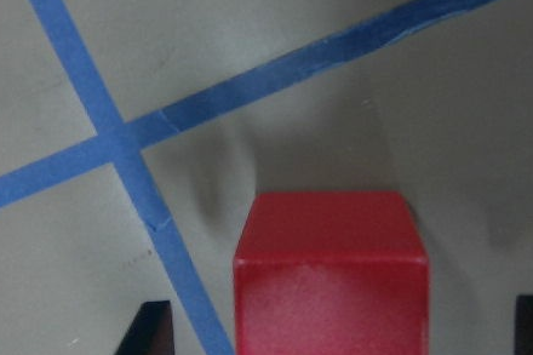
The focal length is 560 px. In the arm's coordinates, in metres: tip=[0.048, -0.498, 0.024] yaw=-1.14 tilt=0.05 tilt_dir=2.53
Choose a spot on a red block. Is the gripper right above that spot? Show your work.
Red block: pixel (332, 263)
Spot straight below the gripper: (339, 310)
Offset right in the picture ≈ -0.002 m
Offset up in the picture ≈ 0.021 m
Picture right, in the arm's axes = (cos(yaw), sin(yaw)) = (cos(-1.14), sin(-1.14)) = (0.418, -0.909)
Picture up, in the arm's axes = (-sin(yaw), cos(yaw)) = (0.909, 0.418)
Move = offset right * picture right + offset up * picture up = -0.002 * (0.418, -0.909) + 0.021 * (0.909, 0.418) = (0.018, 0.011) m
New position = tip + move = (0.048, -0.498) + (0.018, 0.011) = (0.066, -0.487) m
Distance to move = sqrt(0.018^2 + 0.011^2) = 0.021 m
Lined up (within 0.02 m)? 0.021 >= 0.02, so no
